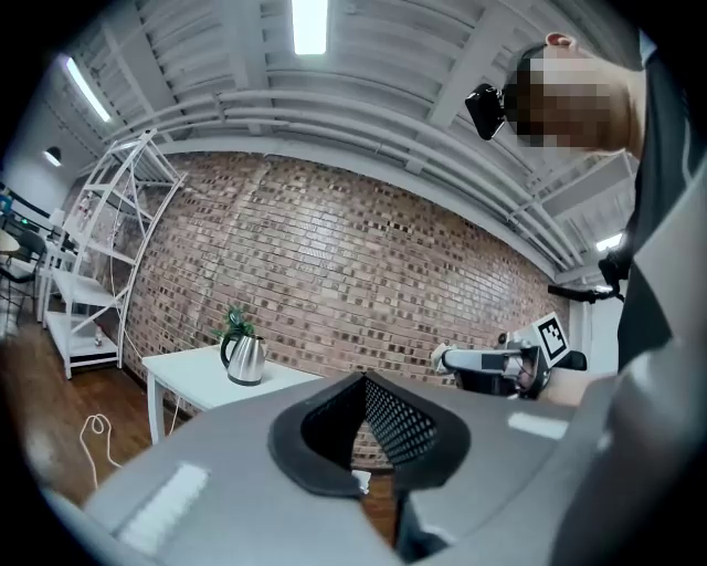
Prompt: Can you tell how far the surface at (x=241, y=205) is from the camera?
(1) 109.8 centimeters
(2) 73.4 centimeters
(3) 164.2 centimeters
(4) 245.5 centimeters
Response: 1

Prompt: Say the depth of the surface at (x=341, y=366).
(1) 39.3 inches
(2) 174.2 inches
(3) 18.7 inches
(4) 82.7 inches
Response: 1

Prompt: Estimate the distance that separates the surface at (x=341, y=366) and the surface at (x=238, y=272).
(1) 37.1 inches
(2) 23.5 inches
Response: 1

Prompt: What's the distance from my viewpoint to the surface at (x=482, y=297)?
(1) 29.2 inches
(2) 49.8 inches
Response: 2

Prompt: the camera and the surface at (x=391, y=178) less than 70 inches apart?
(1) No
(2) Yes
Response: 2

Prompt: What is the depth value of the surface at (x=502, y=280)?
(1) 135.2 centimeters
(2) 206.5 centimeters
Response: 1

